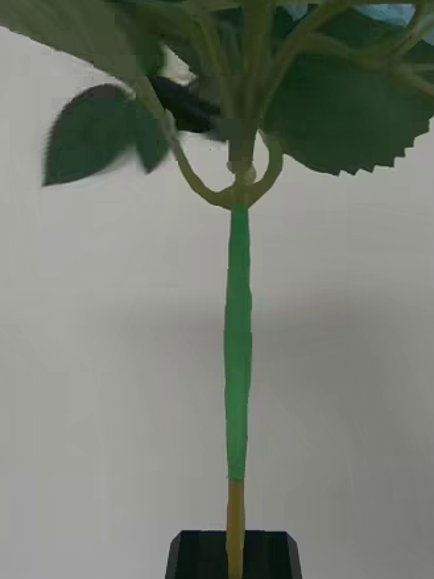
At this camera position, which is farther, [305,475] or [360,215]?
[360,215]

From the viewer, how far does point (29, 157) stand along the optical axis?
32.7 cm

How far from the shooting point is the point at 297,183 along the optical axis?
32.3 centimetres

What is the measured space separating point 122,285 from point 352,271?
138mm

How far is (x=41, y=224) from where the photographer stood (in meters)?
0.32

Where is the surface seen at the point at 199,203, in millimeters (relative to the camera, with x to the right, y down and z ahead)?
(-10, -53, 320)

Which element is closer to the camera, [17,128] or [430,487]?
[430,487]

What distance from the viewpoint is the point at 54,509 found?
27.8 centimetres

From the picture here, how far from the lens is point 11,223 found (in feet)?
1.04

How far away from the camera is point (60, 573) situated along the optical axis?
0.27m

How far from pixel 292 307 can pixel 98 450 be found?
0.443ft

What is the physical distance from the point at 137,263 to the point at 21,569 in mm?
175

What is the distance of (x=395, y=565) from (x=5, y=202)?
0.30m

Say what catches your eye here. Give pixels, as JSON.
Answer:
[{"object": "blue flower", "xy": [238, 368]}]

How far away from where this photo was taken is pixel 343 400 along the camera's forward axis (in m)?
0.29

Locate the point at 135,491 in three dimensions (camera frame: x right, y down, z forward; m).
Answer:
(-0.044, 0.109, 0.280)

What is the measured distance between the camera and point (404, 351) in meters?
0.30
